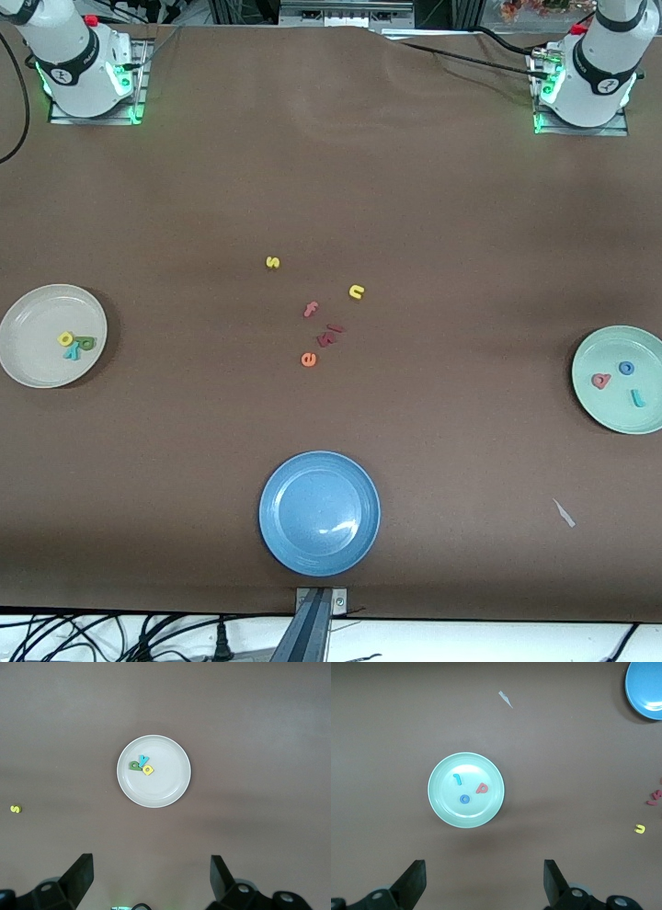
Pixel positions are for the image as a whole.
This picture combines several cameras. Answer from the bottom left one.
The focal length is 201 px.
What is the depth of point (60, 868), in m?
0.629
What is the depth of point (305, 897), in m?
0.667
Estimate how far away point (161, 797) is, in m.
0.574
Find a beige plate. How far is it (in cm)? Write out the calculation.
Location: (166, 781)
Endpoints: (116, 771), (191, 771)
Size in the image = 191 - 116 = 75 px
Physical size ≈ 20.0 cm
Depth = focal length × physical size / size in the image = 201 × 20.0 / 75 = 53.6 cm
